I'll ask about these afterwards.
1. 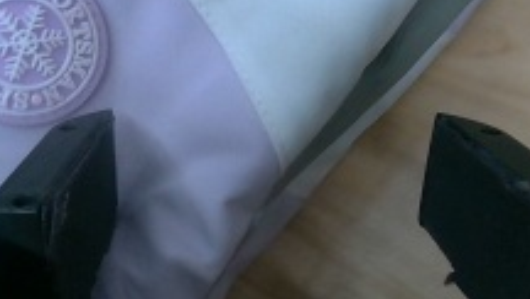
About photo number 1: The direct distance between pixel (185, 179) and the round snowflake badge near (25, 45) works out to 3.6 cm.
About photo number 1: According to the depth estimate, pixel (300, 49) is 9.5 cm from the camera.
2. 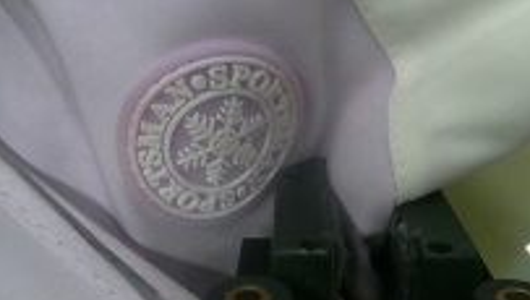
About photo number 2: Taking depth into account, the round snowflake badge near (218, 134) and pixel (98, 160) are 1.8 cm apart.
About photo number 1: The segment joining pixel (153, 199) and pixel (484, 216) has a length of 5.3 cm.
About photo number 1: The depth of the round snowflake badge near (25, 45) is 8.6 cm.
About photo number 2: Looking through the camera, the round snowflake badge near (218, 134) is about 8.4 cm away.
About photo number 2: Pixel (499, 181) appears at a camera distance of 16.9 cm.
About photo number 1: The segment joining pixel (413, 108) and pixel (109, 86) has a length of 9.4 cm.
